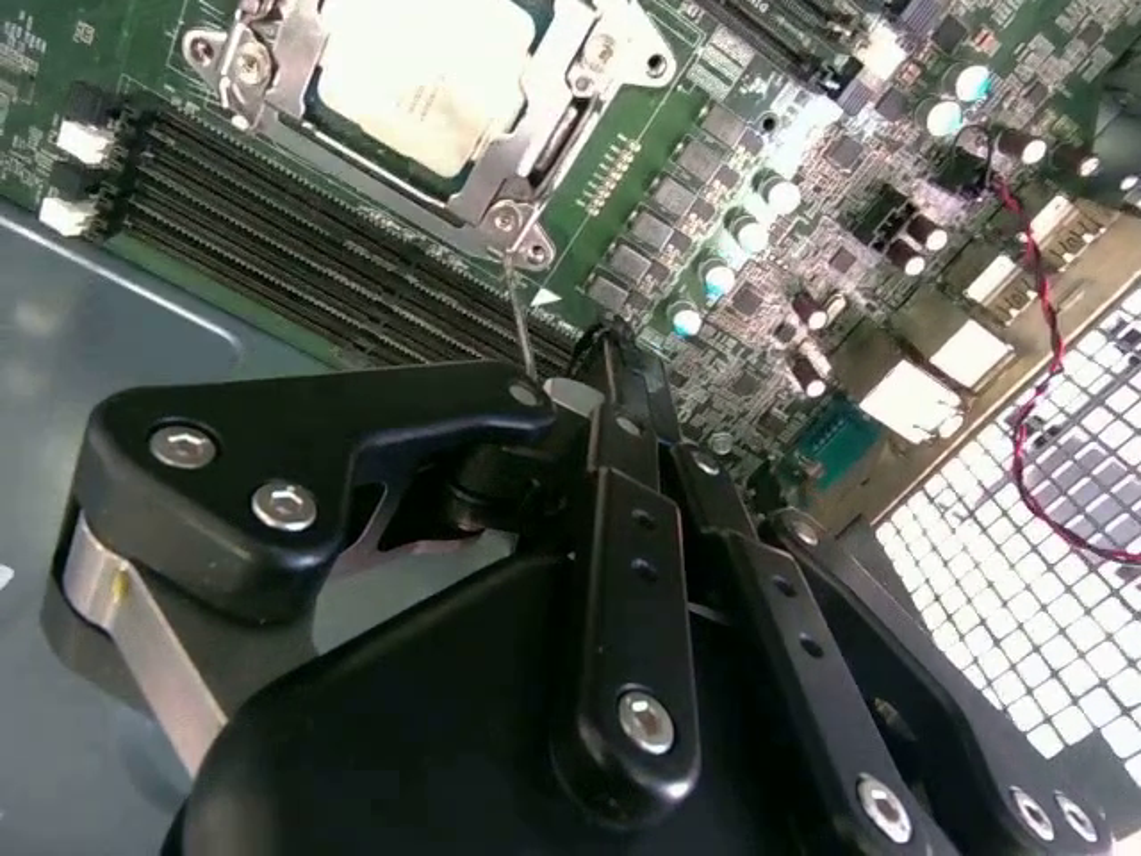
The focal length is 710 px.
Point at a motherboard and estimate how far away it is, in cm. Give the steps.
Location: (751, 179)
Edges: (102, 245), (1090, 245)
Apparent size = 1090 - 102 = 988 px
Real size ≈ 26.2 cm
Distance from the camera = focal length · real size / apparent size = 710 · 26.2 / 988 = 18.8 cm
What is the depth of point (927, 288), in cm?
19.7
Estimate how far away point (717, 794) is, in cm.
6.9
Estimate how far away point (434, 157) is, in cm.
17.6
